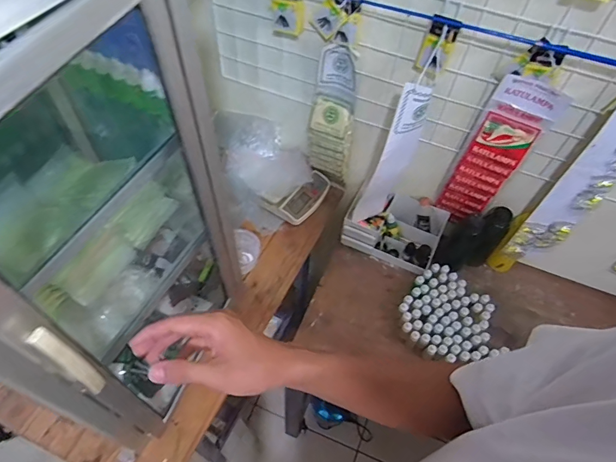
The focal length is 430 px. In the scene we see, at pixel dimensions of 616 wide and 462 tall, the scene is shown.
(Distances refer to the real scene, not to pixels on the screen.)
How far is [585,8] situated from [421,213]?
21.31 inches

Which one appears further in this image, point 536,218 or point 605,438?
point 536,218

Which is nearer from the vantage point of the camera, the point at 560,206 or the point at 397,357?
the point at 560,206

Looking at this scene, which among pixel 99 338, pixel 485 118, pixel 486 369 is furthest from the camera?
pixel 485 118

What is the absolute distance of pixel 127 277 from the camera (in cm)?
74.2

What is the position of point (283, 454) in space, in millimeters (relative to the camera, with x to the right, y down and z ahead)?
(-82, 747, 1426)

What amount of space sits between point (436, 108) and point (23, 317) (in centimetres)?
75.7

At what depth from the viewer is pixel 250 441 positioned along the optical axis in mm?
1401

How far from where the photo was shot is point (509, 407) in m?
0.387

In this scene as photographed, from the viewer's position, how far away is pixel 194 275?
32.12 inches

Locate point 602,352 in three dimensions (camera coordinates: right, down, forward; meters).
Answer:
(0.216, 0.089, 0.313)

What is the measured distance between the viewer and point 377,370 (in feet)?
1.587

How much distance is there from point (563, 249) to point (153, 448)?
0.905 meters

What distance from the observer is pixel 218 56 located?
3.070 feet

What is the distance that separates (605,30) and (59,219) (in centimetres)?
84.0

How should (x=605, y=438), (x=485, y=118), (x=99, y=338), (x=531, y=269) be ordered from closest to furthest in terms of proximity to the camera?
(x=605, y=438) → (x=99, y=338) → (x=485, y=118) → (x=531, y=269)

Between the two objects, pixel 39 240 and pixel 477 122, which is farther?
pixel 477 122

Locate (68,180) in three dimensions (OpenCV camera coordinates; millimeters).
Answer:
(-392, -83, 698)

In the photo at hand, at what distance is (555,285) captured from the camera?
1027 mm

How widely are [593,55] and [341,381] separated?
1.968 feet

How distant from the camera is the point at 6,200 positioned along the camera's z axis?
0.638 m

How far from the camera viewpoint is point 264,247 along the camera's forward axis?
96.0cm

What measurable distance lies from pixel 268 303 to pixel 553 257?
64.3 cm
